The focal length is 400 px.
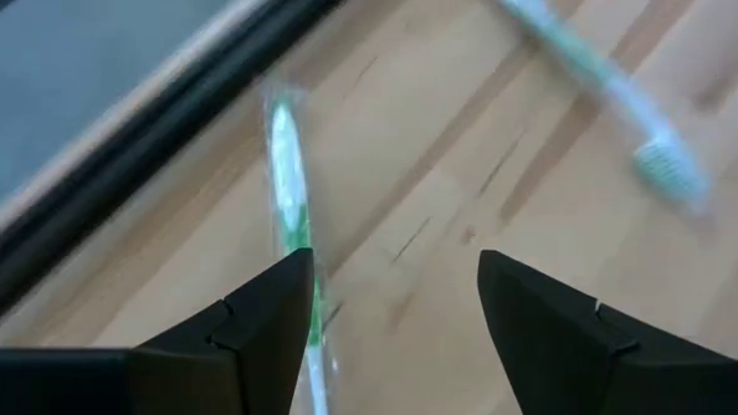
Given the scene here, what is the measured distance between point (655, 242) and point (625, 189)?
0.028 m

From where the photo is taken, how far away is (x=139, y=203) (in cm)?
19.0

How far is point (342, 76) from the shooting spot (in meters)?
0.208

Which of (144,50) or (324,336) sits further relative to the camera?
(144,50)

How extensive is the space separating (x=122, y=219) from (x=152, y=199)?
1.6 centimetres

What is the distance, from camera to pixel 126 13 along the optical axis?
1.263 m

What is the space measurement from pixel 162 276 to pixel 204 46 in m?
0.112

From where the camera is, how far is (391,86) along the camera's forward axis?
0.207 m

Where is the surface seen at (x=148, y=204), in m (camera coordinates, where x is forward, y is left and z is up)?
(0.190, 0.106, 0.001)

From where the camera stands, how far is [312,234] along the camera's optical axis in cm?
18.8

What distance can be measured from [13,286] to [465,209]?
8.16 inches

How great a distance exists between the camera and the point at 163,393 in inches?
1.55

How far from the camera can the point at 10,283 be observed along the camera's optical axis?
0.173 metres

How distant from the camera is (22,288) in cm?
17.7

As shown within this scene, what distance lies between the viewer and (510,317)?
0.089m

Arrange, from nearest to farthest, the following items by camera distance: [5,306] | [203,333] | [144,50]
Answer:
[203,333], [5,306], [144,50]

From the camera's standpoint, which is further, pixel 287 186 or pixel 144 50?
pixel 144 50

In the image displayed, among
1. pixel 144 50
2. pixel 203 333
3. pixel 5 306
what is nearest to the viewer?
pixel 203 333

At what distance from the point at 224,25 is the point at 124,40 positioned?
4.347 feet

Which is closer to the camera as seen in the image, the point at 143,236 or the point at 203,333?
the point at 203,333

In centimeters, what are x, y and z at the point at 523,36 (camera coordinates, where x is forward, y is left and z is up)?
(21.6, -8.3, 9.2)

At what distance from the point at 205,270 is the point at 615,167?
0.203 meters

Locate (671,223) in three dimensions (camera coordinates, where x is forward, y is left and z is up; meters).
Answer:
(0.192, -0.144, -0.007)
